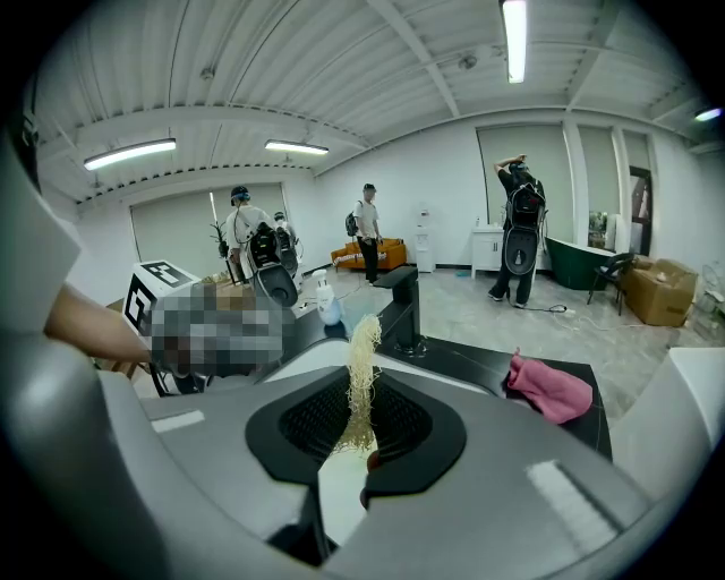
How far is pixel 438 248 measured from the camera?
10.460ft

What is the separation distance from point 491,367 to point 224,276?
14.534ft

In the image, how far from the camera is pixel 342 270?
4.376m

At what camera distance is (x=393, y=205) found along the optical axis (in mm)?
3459

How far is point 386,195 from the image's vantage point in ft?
11.385

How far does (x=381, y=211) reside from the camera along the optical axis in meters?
3.694

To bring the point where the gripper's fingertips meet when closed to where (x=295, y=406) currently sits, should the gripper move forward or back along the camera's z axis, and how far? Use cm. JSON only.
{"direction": "back", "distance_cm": 4.8}

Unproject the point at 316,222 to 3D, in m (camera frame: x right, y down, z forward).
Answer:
(-1.348, -1.782, 4.723)

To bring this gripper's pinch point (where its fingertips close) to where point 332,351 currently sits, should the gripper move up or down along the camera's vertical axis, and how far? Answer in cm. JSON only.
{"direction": "down", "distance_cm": 12.4}

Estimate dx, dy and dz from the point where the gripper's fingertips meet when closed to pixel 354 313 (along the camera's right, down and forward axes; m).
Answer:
(-0.016, 0.019, 0.311)

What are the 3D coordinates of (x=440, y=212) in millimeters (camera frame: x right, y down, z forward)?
(1447, -1350, 2940)

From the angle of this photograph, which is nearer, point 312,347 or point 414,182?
point 312,347

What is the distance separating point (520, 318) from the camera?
4.662 ft

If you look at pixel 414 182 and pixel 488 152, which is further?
pixel 414 182

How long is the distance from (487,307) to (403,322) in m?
1.976

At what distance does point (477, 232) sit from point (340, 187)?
3.428 meters

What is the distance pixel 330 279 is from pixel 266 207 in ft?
8.041

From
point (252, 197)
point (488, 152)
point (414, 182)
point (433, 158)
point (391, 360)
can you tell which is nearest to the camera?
point (391, 360)

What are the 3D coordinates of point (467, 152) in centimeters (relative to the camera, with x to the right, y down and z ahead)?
(178.5, -226.2, 224.5)

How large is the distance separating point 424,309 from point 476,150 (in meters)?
2.833

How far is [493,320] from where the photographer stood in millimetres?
1527

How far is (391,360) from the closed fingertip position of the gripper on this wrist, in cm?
29.0

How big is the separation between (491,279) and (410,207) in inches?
79.91

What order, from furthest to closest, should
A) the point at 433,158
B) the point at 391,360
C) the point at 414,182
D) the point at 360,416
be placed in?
the point at 414,182 > the point at 433,158 > the point at 391,360 > the point at 360,416

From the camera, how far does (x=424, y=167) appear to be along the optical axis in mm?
2788

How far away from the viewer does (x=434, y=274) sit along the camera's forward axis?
10.004 ft

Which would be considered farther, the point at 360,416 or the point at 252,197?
the point at 252,197
